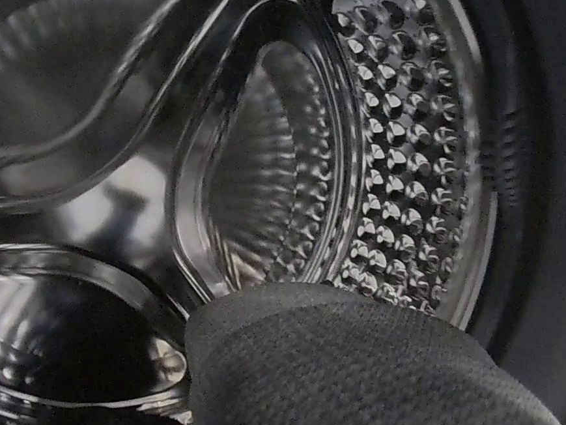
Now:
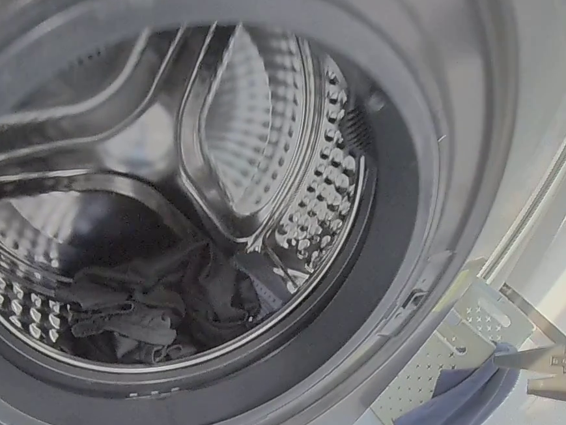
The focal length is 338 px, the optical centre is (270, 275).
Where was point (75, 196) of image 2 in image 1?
[27, 281]
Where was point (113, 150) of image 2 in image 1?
[82, 218]
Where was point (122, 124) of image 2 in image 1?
[98, 173]
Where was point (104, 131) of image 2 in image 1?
[73, 185]
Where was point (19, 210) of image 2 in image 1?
out of view
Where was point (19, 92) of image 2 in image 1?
moved
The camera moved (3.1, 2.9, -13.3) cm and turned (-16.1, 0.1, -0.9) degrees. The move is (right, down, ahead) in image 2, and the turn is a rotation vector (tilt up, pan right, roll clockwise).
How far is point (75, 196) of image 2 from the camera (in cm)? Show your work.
Same point in image 1: (27, 281)
Lens distortion: too large to triangulate
Depth by eye ≈ 37.8 cm
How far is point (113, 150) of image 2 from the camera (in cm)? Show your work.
Same point in image 1: (82, 218)
Lens distortion: too large to triangulate
Depth by eye ≈ 35.7 cm
